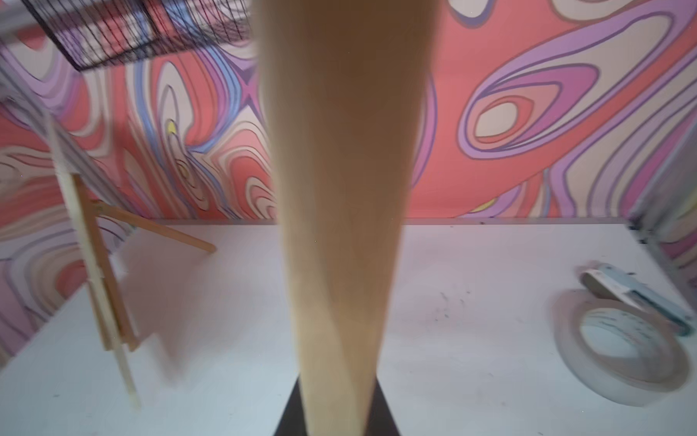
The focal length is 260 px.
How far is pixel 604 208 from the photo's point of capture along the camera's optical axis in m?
0.499

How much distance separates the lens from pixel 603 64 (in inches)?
14.52

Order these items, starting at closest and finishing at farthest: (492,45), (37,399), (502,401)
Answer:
(502,401) < (492,45) < (37,399)

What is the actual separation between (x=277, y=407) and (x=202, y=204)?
52.9cm

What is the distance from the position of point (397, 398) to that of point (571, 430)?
188 millimetres

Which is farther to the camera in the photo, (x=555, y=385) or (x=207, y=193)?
(x=207, y=193)

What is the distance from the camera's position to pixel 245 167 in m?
0.591

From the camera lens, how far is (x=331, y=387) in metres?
0.059

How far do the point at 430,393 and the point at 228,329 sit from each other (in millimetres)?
342

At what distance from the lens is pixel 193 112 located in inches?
20.82

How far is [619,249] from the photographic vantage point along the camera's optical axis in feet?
1.440

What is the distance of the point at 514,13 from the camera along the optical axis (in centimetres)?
35.3

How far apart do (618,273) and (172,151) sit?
0.860 metres

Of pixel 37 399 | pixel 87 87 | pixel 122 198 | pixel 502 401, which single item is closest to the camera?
pixel 502 401

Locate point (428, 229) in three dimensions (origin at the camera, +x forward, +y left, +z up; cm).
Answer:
(54.0, -16.3, -2.2)

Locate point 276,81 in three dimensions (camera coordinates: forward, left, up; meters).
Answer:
(0.044, 0.012, 0.022)

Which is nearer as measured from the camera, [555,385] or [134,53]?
[555,385]

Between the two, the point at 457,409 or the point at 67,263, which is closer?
the point at 457,409

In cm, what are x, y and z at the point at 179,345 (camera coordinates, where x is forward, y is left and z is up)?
(44.7, 29.9, -21.0)

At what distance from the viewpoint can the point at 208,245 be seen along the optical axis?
1.965 feet

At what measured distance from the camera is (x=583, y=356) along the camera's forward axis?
12.15 inches

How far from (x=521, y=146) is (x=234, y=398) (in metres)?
0.594

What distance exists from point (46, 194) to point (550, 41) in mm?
1035
